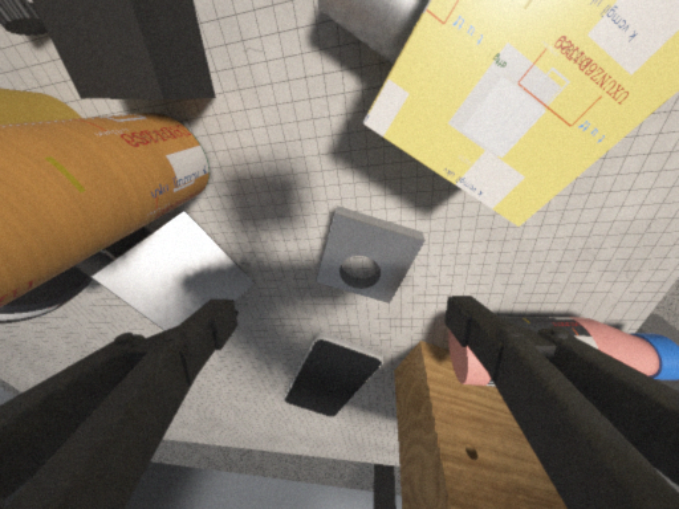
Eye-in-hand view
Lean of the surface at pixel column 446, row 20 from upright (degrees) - 90 degrees
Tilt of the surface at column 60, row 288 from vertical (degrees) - 0 degrees
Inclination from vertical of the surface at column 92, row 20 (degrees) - 90 degrees
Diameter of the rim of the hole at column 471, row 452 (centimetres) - 0.9 centimeters
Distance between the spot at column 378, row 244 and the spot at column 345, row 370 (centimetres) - 16.5 centimeters
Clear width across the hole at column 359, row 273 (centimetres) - 3.1 centimeters
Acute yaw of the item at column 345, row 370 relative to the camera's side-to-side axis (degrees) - 69 degrees
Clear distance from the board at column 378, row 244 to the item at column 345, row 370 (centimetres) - 7.1 centimeters
